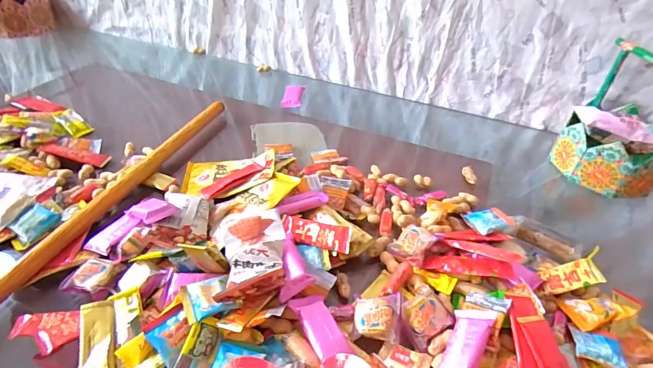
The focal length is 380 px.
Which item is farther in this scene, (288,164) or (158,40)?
(158,40)

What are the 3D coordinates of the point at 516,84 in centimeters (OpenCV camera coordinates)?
(37.7, -19.6, 75.2)

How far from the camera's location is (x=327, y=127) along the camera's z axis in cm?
99.4

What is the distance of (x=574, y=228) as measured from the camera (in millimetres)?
852

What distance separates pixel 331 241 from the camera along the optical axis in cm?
48.1

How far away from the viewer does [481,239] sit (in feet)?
1.664

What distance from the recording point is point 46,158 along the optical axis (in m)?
0.625

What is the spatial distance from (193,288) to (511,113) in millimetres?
702

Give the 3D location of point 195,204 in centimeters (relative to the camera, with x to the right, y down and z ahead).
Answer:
(-18.0, 2.8, 52.2)

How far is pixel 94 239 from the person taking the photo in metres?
0.499

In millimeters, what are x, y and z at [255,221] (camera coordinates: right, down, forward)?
(-91, 48, 483)

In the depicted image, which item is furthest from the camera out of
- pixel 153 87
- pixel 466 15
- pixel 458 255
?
pixel 153 87

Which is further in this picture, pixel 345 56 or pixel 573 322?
pixel 345 56

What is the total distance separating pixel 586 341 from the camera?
40.8 centimetres

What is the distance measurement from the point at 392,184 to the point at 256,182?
8.74 inches

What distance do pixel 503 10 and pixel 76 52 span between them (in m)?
1.133

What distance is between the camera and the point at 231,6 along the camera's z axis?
2.863 ft

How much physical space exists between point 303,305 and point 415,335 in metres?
0.130

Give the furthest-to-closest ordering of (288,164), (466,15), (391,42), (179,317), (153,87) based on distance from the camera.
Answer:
(153,87) > (391,42) > (466,15) > (288,164) > (179,317)

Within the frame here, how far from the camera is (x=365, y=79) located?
2.852 ft

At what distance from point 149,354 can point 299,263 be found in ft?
0.602

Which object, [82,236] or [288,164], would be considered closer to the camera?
[82,236]

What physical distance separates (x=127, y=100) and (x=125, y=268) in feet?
2.928
